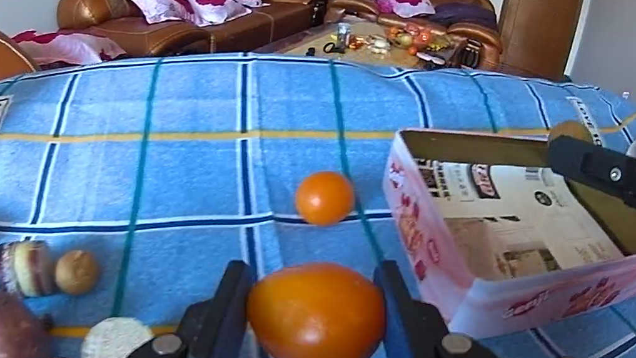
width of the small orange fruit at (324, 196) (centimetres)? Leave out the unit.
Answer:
4
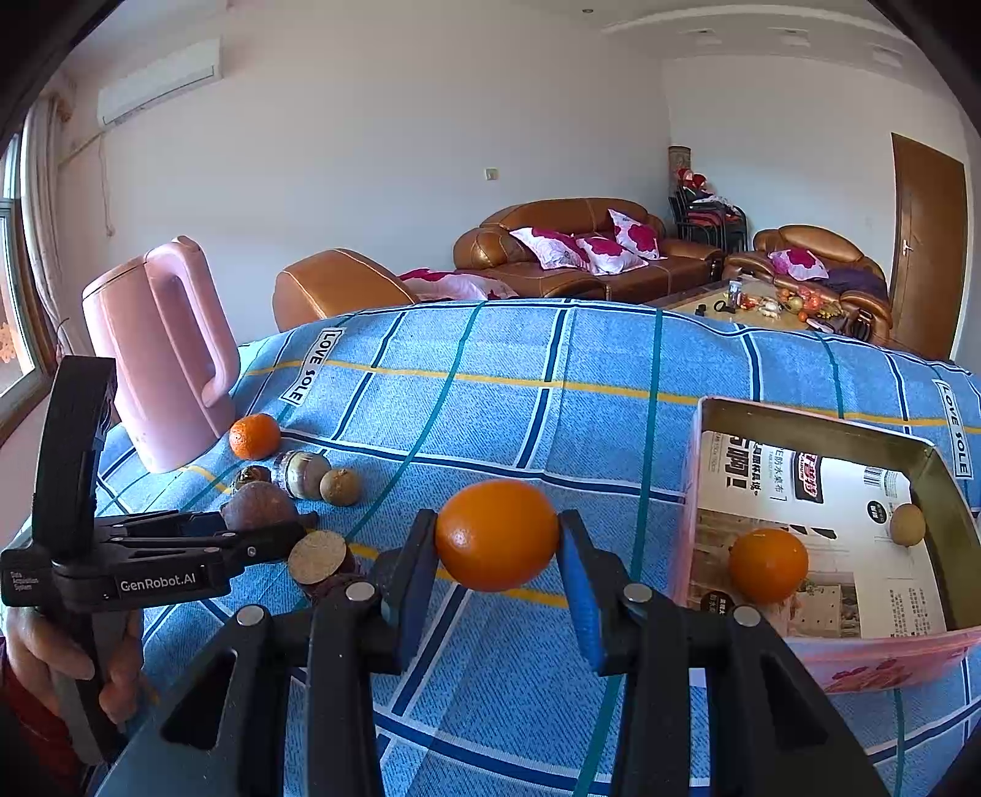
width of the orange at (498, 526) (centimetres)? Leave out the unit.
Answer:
4
